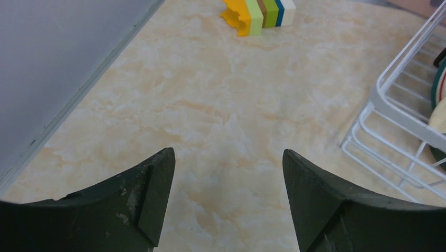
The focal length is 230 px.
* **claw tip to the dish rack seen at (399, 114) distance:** 12 cm
